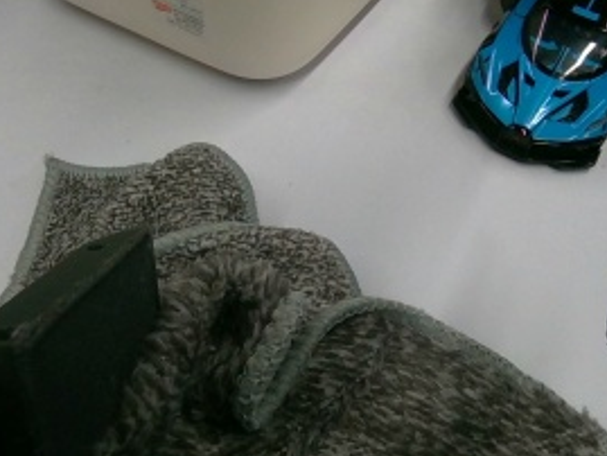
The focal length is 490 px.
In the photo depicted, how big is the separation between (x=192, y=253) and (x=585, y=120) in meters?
0.164

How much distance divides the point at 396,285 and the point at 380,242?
1.9 cm

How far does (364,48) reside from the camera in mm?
244

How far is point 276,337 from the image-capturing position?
0.430 feet

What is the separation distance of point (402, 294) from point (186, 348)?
100 millimetres

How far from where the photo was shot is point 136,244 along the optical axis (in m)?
0.088

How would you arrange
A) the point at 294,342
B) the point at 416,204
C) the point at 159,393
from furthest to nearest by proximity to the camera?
the point at 416,204, the point at 294,342, the point at 159,393

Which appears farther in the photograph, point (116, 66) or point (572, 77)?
point (116, 66)

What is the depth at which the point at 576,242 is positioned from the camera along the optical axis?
0.185 meters

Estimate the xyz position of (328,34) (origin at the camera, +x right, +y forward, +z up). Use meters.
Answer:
(0.012, 0.224, 0.089)

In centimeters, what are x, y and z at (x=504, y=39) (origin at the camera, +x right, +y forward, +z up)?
(9.1, 21.2, 8.5)

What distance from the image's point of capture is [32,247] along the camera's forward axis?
0.625 ft

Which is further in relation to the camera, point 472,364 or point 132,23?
point 132,23

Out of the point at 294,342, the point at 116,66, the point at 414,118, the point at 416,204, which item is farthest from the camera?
the point at 116,66

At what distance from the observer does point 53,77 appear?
0.240 meters

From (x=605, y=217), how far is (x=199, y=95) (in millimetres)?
185

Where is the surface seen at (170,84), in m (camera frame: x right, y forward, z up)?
(-0.063, 0.235, 0.068)

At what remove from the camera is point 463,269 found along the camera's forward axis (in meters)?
0.182

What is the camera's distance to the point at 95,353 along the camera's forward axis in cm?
7.5

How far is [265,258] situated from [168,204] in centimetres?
4.5

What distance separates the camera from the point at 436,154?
210 mm

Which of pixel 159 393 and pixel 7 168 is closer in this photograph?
pixel 159 393

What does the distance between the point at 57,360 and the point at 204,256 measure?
0.248ft
